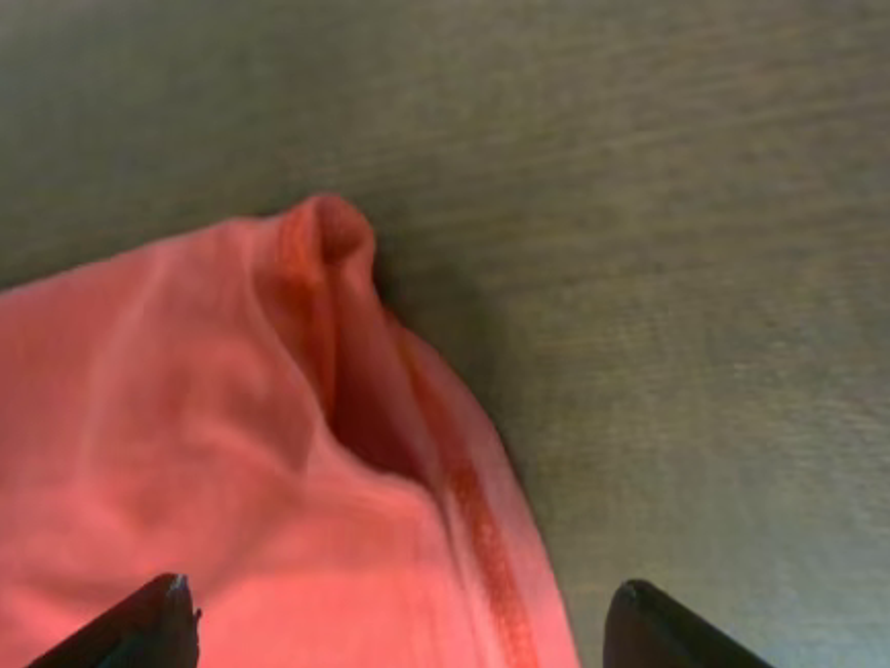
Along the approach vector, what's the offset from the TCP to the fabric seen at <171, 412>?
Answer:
7.9 centimeters
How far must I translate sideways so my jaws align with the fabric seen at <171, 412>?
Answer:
6.0 centimeters to the left
